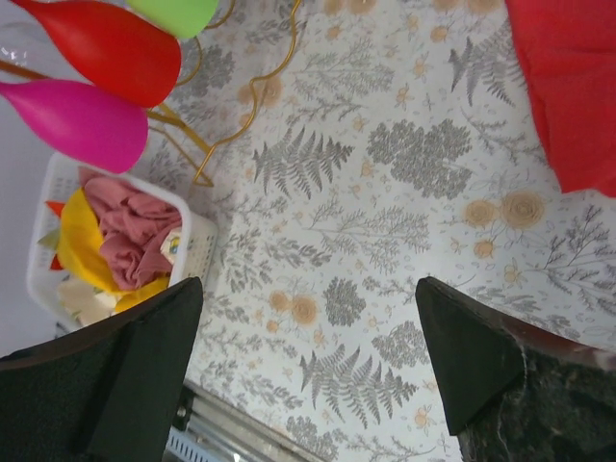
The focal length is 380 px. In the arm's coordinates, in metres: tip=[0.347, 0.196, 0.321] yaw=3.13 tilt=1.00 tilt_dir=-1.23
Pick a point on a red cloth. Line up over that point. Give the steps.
Red cloth: at (563, 38)
Spot straight below the gripper: (445, 261)
Gap right in the picture: about 0.116 m
Gap up in the picture: about 0.210 m
Picture right, in the arm's axes = (cos(yaw), sin(yaw)) = (cos(3.13), sin(3.13)) = (-1.000, 0.012)
Picture up, in the arm's axes = (-sin(yaw), cos(yaw)) = (-0.012, -1.000)
Move = gap right * picture right + gap up * picture up = 0.116 * (-1.000, 0.012) + 0.210 * (-0.012, -1.000) = (-0.119, -0.209) m
Target = tip + move = (0.347, 0.196) + (-0.119, -0.209) = (0.228, -0.013) m
Distance to move = sqrt((-0.119)^2 + (-0.209)^2) = 0.241 m
Lined up already (within 0.02 m)? 0.241 >= 0.02, so no
